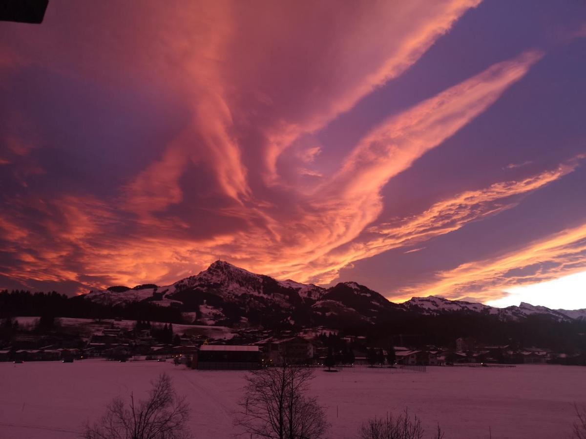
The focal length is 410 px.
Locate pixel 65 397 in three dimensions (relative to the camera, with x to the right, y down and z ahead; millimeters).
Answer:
(-24758, 19345, 44250)

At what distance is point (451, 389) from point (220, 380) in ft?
115

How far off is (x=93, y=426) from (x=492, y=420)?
3258 centimetres

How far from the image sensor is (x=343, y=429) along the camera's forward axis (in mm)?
31109

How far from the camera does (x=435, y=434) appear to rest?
97.0ft

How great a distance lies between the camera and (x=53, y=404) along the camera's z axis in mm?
40125

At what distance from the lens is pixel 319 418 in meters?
26.7

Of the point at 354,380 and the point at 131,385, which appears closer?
the point at 131,385

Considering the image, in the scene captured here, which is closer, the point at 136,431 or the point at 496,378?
the point at 136,431

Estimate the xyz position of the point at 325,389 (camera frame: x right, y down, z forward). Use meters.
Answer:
(4.41, 22.70, 54.47)

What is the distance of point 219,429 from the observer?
30.9 meters

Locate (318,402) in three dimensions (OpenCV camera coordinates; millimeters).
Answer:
(2684, 19146, 42625)

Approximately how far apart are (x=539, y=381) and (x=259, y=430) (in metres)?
64.8

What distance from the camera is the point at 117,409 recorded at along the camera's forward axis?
31.4 metres

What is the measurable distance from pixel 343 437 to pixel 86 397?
1183 inches

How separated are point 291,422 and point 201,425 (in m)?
12.0

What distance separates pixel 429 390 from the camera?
5478 centimetres

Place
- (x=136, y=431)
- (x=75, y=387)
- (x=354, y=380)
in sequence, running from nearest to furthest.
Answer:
(x=136, y=431) < (x=75, y=387) < (x=354, y=380)

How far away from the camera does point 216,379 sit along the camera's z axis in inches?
2650

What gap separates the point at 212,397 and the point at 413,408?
2146cm

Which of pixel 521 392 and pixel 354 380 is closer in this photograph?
pixel 521 392

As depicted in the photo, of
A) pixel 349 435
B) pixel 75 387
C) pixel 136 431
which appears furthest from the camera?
pixel 75 387

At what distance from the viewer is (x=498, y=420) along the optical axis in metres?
35.4
